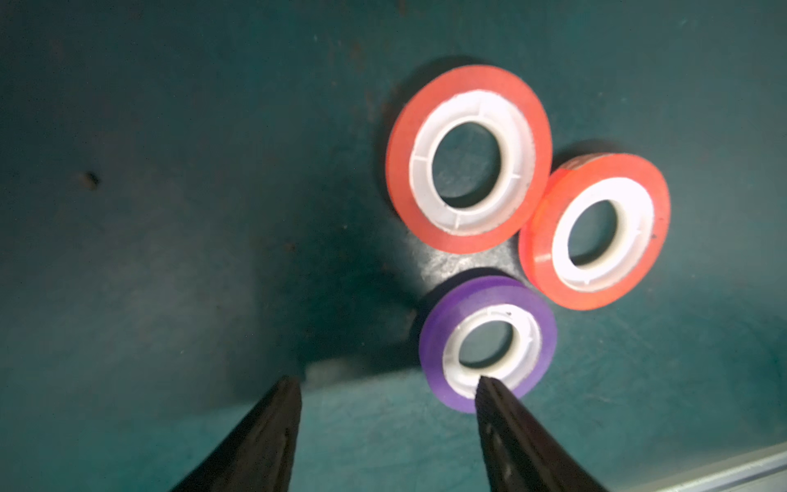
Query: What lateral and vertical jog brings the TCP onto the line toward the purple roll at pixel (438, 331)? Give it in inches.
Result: Right by 0.7 in, then up by 0.7 in.
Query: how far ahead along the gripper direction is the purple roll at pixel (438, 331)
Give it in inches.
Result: Approximately 0.4 in.
